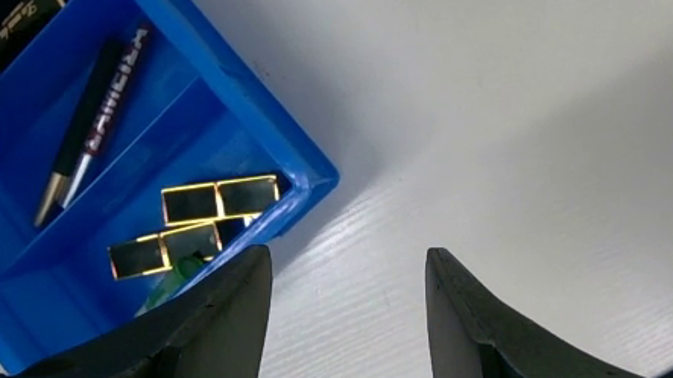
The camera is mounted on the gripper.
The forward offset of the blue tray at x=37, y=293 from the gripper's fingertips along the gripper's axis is 10 cm.
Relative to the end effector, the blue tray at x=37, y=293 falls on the left.
